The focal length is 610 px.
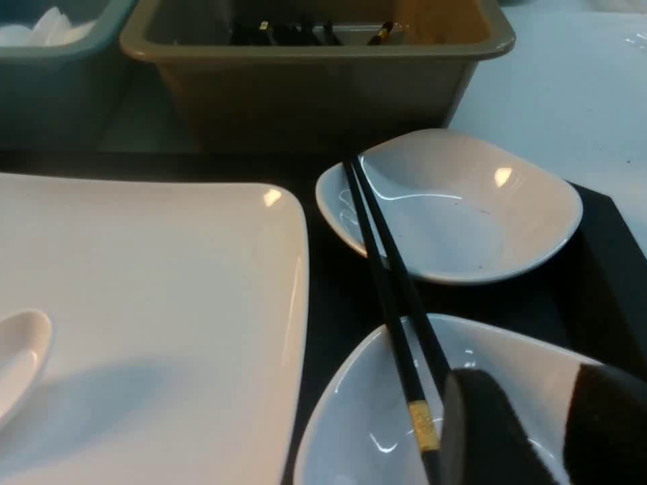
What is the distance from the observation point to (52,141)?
419 millimetres

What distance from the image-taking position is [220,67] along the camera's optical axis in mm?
351

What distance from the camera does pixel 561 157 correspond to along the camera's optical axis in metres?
0.43

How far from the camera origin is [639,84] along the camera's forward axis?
0.51 m

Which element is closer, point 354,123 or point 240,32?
point 354,123

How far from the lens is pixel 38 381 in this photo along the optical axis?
0.26m

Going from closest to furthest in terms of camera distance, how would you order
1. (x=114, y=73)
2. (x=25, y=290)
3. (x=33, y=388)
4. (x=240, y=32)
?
(x=33, y=388)
(x=25, y=290)
(x=114, y=73)
(x=240, y=32)

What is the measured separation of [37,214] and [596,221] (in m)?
0.32

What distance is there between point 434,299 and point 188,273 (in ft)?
0.43

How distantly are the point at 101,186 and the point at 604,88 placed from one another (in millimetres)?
394

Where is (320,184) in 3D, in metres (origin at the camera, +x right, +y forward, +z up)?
(-0.002, 0.353, 0.034)

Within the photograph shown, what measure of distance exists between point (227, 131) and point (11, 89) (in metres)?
0.13

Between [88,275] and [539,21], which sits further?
[539,21]

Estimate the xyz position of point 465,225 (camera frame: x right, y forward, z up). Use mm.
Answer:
(83, 361, 10)

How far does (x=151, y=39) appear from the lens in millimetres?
380

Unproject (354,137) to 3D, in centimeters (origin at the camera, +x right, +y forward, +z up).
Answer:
(2.0, 40.5, 7.0)

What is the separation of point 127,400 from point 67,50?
209 millimetres

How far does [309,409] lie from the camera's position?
0.872ft

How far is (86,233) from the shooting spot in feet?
1.16

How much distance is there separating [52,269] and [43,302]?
2.5 centimetres

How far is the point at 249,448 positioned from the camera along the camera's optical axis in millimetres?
249

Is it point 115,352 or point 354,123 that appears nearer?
point 115,352

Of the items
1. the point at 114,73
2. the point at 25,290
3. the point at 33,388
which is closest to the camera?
the point at 33,388
